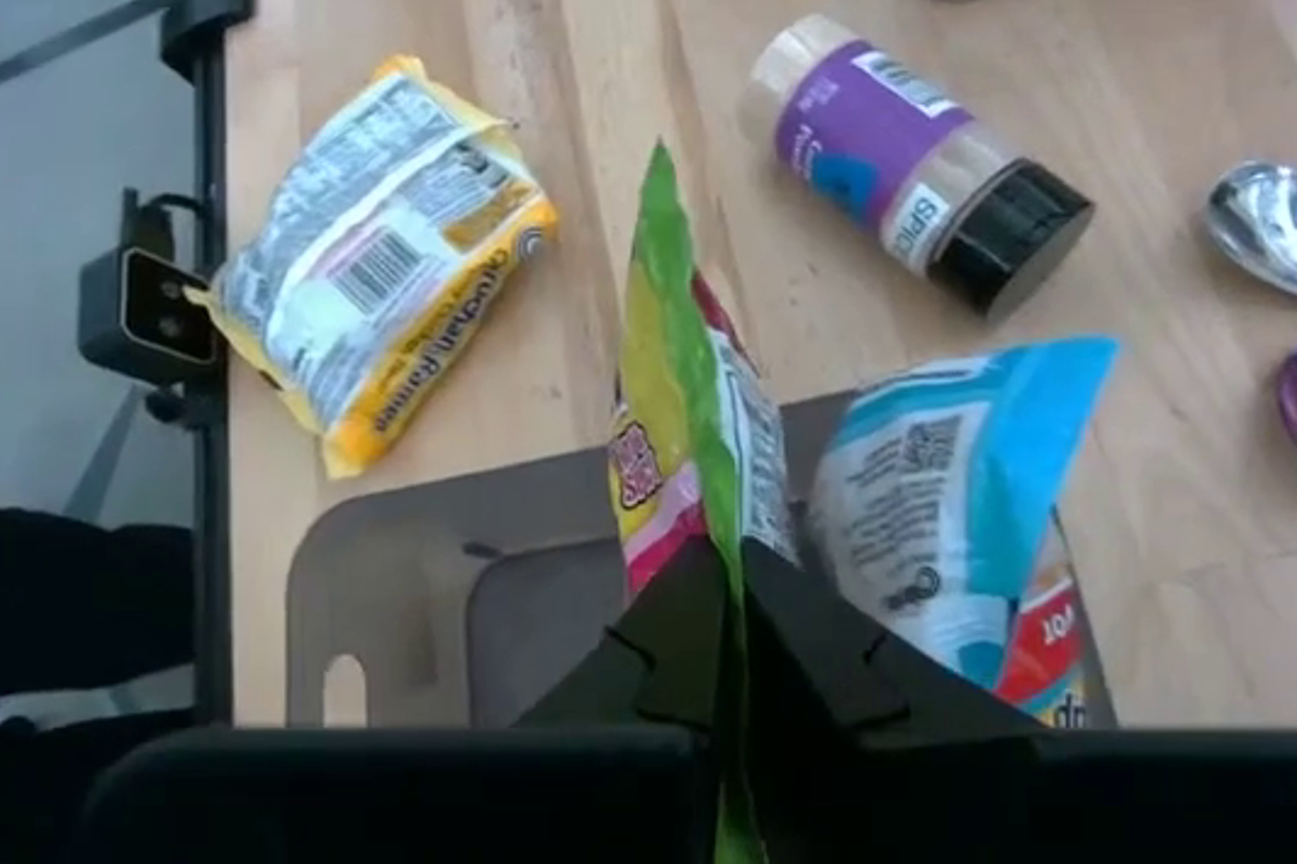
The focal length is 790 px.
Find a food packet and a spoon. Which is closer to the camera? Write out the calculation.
Food packet: pixel (349, 303), depth ≈ 28.8 cm
Spoon: pixel (1295, 227), depth ≈ 21.8 cm
Comparison: 21.8 < 28.8
Answer: spoon
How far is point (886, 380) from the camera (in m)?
0.157
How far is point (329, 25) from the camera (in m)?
0.387
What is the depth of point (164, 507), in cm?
142.7
